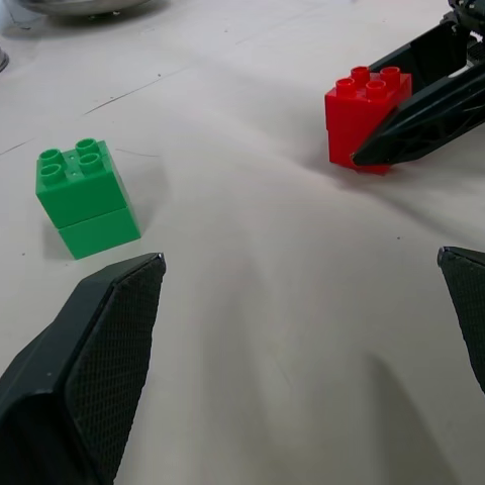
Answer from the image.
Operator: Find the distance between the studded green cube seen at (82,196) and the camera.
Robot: 163 mm
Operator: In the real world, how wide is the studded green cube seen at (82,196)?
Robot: 32 mm
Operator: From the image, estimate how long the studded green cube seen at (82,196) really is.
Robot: 46 mm
